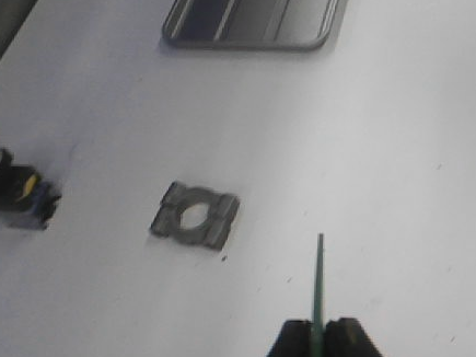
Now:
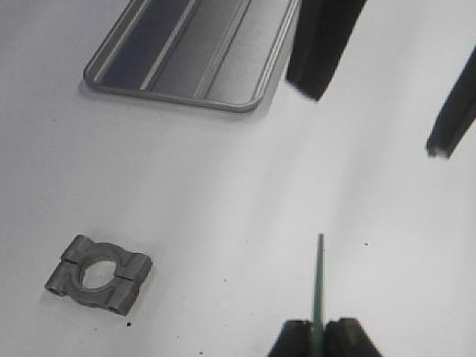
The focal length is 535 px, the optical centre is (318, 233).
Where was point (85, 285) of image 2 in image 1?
[184, 226]
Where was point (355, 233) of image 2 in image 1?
[429, 163]
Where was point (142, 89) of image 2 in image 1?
[216, 39]
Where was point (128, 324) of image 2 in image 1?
[223, 258]
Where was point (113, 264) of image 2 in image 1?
[206, 206]
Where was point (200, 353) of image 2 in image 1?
[288, 280]
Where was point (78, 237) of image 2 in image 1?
[173, 184]
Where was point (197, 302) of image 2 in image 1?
[283, 236]
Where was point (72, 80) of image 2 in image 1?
[152, 39]
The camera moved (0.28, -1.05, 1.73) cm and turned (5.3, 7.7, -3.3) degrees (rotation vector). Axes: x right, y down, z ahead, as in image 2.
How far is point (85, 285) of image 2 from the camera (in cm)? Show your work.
In image 1: (184, 226)
Lens distortion: small
Corrected for the turn = (184, 226) rotated by (-5.3, -7.7, 3.3) degrees = (103, 266)
Parallax in y = 266 - 285 = -19 px
Pixels from centre = 266 - 233 = 33 px
Depth = (focal length · move down - pixels from centre · move ahead) / parallax = (535 · (-1.05) - 33 · 1.73) / (-19) = (-561.75 - 57.09) / (-19) = -618.84 / (-19) = 32.6 cm
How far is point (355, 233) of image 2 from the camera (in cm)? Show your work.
In image 1: (429, 163)
Lens distortion: small
Corrected for the turn = (429, 163) rotated by (-5.3, -7.7, 3.3) degrees = (357, 218)
Parallax in y = 218 - 233 = -15 px
Pixels from centre = 218 - 233 = -15 px
Depth = (focal length · move down - pixels from centre · move ahead) / parallax = (535 · (-1.05) - (-15) · 1.73) / (-15) = (-561.75 - (-25.95)) / (-15) = -535.8 / (-15) = 35.7 cm
